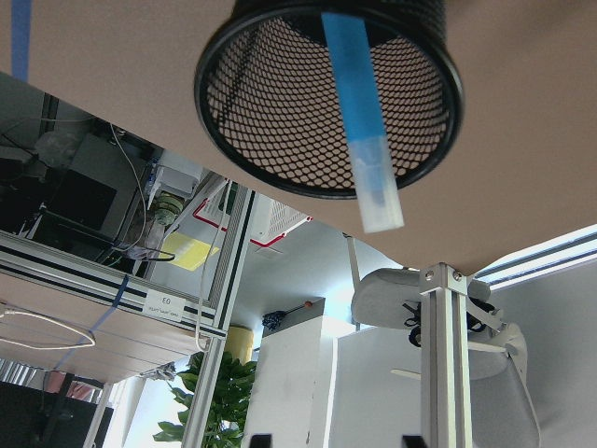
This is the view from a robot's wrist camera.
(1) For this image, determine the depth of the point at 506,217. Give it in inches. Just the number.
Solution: 13.4
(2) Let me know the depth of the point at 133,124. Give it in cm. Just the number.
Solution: 31.1
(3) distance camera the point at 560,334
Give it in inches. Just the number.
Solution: 63.4
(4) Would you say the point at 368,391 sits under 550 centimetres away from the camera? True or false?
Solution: true
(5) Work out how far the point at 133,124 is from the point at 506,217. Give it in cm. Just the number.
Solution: 29.2
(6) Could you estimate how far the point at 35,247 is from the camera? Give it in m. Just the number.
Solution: 0.800
